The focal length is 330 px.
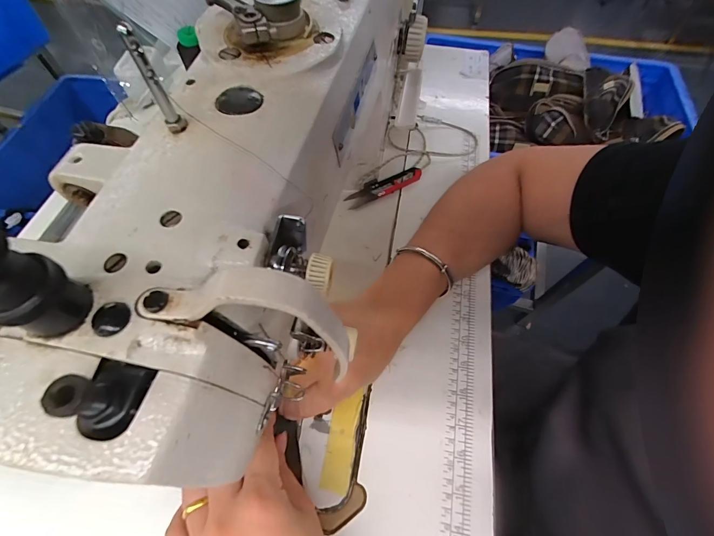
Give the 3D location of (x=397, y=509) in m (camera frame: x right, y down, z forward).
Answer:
(0.032, 0.192, 0.266)

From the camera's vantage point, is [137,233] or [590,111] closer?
[137,233]

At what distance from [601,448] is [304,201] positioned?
29.6cm

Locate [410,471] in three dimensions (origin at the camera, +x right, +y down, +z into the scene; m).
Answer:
(0.045, 0.170, 0.279)

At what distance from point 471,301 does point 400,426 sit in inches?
5.65

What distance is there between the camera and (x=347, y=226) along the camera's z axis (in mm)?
391

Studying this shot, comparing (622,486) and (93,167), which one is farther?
(622,486)

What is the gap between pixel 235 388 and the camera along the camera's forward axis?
11.8cm

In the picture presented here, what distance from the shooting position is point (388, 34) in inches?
11.91

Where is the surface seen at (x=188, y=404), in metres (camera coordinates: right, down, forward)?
(-0.052, 0.042, 0.102)

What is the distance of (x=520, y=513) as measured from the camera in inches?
14.22

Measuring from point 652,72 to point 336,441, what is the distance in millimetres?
880

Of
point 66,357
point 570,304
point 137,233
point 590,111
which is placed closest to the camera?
point 66,357

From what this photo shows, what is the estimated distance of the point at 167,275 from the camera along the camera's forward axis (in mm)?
112

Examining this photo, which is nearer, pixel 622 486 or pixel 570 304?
pixel 622 486

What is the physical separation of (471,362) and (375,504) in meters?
0.15

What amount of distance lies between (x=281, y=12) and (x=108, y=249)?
14.5 cm

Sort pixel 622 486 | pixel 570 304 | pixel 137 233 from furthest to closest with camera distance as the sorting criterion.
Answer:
pixel 570 304
pixel 622 486
pixel 137 233

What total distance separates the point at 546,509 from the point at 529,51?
79.8 centimetres

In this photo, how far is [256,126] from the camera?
15.0 cm

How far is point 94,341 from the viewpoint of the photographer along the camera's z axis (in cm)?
10.1

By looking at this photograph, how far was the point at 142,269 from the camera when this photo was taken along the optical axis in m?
0.11

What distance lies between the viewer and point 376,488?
0.894 feet
